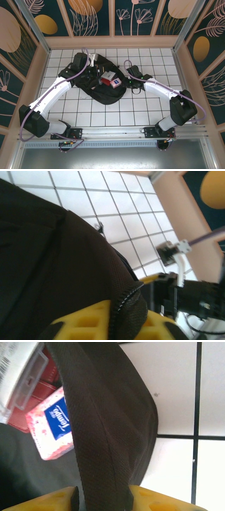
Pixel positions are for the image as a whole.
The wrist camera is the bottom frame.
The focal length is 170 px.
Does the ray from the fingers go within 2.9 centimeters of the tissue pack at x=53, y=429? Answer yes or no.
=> No.
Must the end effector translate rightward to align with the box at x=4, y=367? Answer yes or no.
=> No.
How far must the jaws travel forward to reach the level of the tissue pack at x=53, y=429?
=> 7.2 centimeters.
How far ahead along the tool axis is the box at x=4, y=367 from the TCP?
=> 8.9 centimeters.
